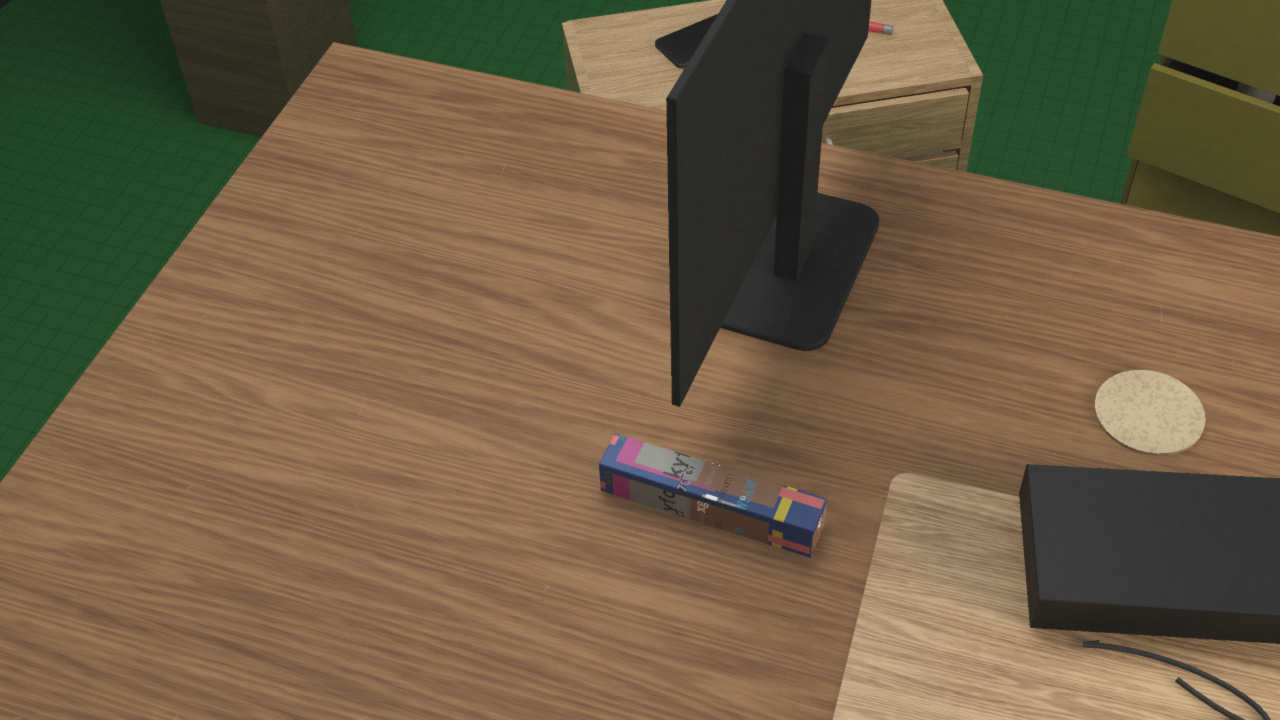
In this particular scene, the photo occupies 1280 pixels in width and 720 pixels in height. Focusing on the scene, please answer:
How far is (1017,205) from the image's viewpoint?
1.697 metres

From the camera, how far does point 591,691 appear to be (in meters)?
1.324

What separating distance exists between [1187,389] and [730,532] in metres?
0.475

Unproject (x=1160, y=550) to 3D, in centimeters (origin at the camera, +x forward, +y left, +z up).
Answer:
(134.6, -44.8, -16.4)

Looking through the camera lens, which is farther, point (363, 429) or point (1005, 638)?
point (363, 429)

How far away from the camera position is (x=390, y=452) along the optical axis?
1.498m

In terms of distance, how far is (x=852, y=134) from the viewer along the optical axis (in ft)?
6.882

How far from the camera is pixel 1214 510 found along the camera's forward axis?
137.1 centimetres

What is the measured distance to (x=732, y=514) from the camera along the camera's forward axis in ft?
4.605

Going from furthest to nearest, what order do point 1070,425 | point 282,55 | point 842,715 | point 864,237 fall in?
point 282,55 → point 864,237 → point 1070,425 → point 842,715

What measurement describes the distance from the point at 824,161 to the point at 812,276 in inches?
7.48

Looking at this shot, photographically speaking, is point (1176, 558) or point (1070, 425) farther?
point (1070, 425)

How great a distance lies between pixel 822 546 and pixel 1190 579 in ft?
1.033

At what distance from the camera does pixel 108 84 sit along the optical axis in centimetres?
301.8

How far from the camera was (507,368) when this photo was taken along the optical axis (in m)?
1.563

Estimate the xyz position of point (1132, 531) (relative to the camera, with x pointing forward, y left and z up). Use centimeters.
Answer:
(135.9, -42.8, -14.9)

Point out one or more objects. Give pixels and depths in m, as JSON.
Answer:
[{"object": "monitor", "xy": [759, 176], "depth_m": 1.451}]

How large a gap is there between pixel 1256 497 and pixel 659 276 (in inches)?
24.46
